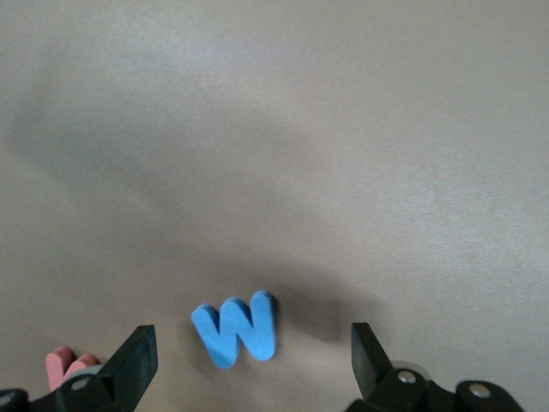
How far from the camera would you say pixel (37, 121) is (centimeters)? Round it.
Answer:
16 cm.
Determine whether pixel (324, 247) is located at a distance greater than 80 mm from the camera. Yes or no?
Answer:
Yes.
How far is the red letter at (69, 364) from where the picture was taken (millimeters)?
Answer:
169 mm.
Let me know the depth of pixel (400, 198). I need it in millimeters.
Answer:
150 mm.
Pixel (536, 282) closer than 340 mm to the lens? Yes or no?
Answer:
Yes.
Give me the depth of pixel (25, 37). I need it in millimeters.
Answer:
160 mm.
